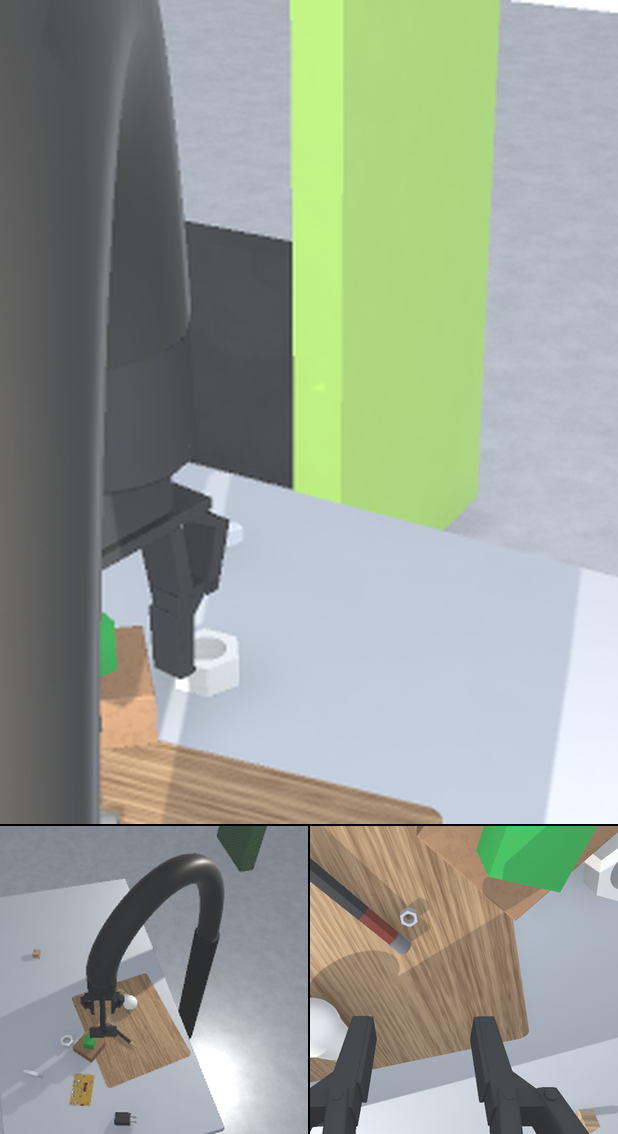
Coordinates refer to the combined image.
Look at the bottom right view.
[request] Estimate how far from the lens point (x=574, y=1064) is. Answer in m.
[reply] 0.311 m
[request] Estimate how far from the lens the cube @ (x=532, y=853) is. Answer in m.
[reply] 0.099 m
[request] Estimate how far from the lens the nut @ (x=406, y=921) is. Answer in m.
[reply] 0.169 m
